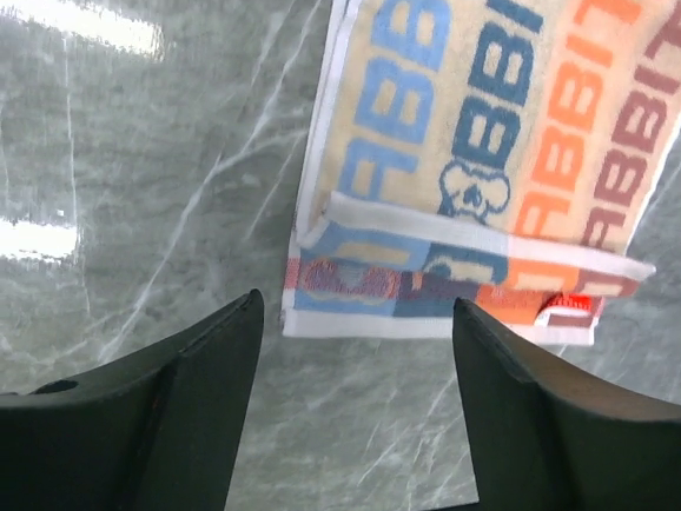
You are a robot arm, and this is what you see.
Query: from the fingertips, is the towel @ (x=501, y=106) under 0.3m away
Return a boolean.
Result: True
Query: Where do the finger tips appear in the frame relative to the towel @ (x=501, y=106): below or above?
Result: Below
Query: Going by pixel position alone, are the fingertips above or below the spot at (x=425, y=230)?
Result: Below
